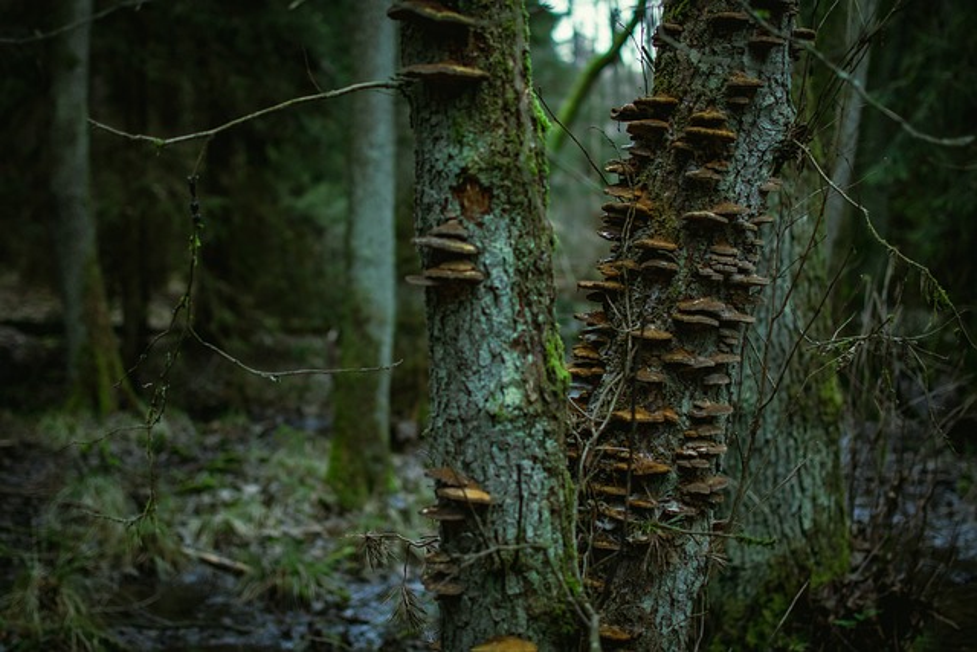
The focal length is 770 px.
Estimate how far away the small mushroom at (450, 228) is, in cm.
214.5
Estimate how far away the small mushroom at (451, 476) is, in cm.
217.9
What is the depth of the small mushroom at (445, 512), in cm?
218.2
